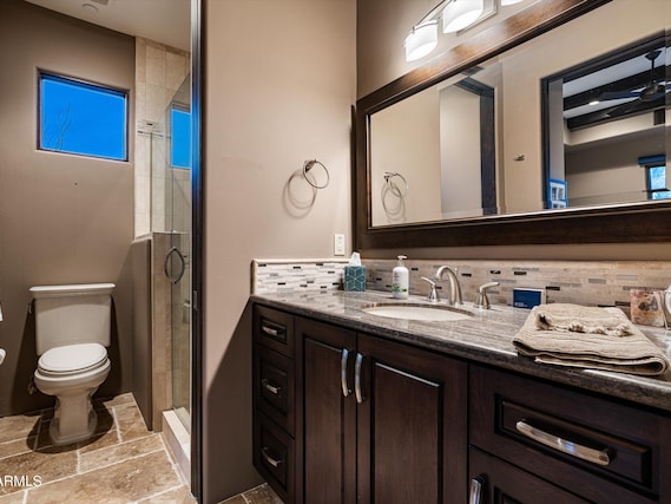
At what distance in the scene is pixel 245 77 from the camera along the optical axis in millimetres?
1550

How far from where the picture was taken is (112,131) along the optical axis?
276cm

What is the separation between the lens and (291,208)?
168 cm

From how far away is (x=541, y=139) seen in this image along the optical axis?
1.16 m

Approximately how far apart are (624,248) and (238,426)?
163 cm

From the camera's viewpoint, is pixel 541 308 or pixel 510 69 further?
pixel 510 69

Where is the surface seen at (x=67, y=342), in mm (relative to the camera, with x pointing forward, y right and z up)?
(2310, -1876, -637)

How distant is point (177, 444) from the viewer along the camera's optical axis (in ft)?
5.80

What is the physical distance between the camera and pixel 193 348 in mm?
1501

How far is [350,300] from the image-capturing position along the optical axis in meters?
1.43

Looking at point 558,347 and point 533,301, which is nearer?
point 558,347

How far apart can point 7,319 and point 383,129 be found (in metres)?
2.80

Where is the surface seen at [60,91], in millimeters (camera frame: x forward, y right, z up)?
(2574, -2144, 1250)

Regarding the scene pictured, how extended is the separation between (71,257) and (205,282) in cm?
176

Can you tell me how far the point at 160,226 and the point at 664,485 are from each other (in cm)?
263

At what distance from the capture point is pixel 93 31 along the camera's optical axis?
260 cm

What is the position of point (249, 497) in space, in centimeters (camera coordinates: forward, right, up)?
(150, -39, -112)

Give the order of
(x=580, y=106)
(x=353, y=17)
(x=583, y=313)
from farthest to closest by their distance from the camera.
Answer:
1. (x=353, y=17)
2. (x=580, y=106)
3. (x=583, y=313)

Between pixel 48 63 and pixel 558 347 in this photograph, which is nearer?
pixel 558 347

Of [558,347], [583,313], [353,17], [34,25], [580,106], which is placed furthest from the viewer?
[34,25]

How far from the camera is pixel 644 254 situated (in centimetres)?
95

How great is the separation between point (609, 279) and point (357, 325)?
77 cm

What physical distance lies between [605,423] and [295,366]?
953mm
